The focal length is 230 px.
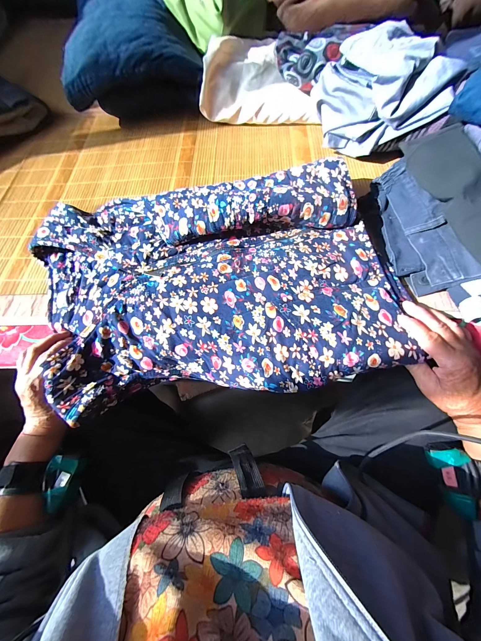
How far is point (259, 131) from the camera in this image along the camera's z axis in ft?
1.722

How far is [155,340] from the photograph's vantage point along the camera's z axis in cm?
32.7

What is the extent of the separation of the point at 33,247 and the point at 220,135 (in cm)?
45.2

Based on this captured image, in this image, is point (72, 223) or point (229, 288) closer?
point (229, 288)

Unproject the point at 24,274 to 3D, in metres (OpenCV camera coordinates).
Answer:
(-0.368, -0.078, 0.389)

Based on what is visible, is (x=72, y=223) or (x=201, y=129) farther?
(x=201, y=129)

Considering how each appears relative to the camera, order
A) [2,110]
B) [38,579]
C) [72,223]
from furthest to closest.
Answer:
[2,110] → [72,223] → [38,579]

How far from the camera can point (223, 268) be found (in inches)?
13.65

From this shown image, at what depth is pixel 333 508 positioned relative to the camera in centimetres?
23.2

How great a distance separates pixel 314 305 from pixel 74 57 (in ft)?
2.285

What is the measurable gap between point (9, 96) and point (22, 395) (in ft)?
2.264

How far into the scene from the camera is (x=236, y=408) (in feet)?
2.543

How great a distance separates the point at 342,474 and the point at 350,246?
0.322m

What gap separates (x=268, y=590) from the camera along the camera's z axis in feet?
0.586

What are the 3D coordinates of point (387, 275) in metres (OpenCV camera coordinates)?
(0.218, -0.067, 0.340)

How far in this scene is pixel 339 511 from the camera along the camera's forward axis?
230 millimetres

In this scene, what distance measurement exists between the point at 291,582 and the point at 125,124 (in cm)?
84.0

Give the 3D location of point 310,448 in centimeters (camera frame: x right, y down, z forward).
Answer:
(11.6, 21.4, 38.1)

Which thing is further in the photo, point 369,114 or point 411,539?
point 369,114

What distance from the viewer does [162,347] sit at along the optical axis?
12.90 inches

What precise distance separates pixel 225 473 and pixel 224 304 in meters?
0.234

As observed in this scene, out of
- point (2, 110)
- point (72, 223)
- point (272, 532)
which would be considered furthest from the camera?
point (2, 110)

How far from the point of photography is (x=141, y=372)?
331 millimetres
